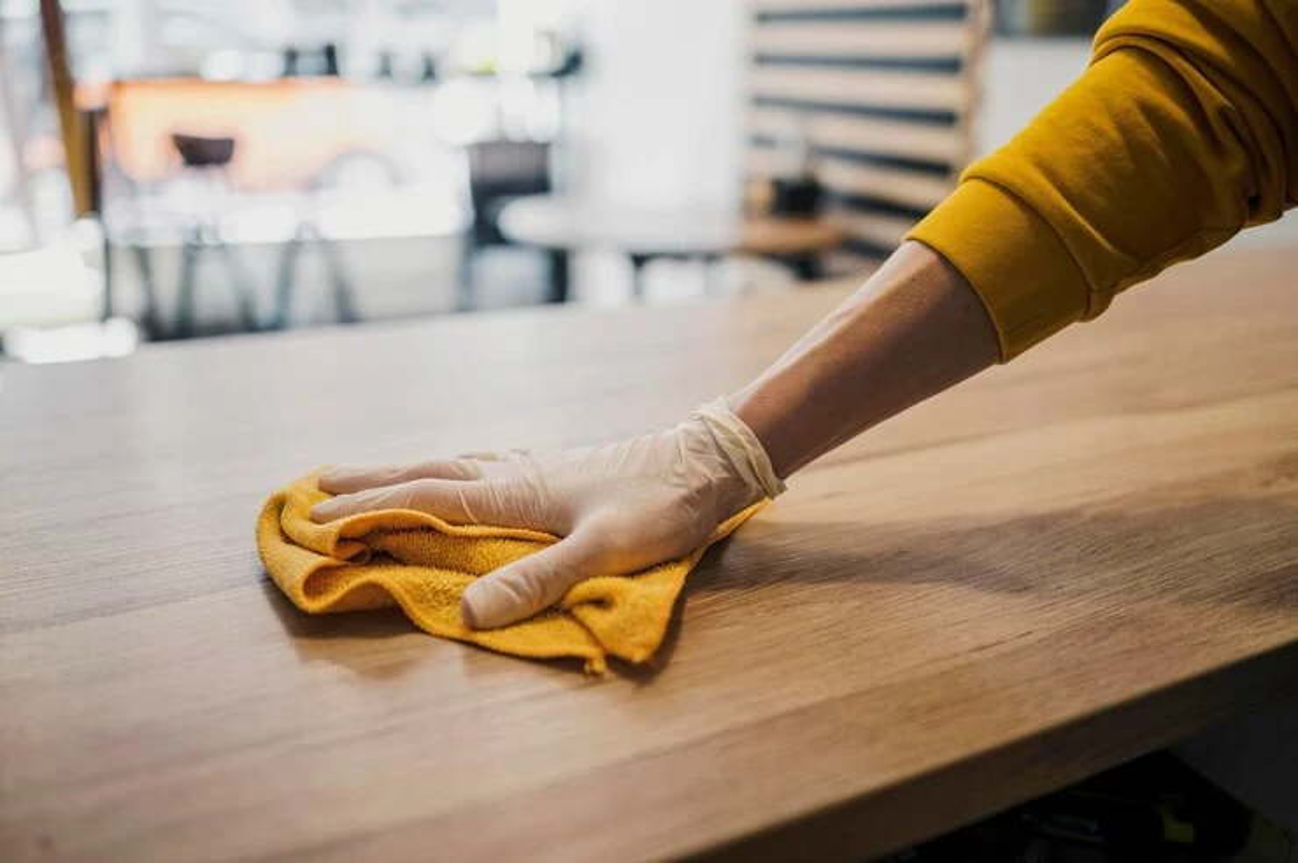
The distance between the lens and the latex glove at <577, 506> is 70 cm.
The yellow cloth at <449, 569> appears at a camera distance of 69 cm.
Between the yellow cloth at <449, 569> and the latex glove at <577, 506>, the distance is 6 cm.
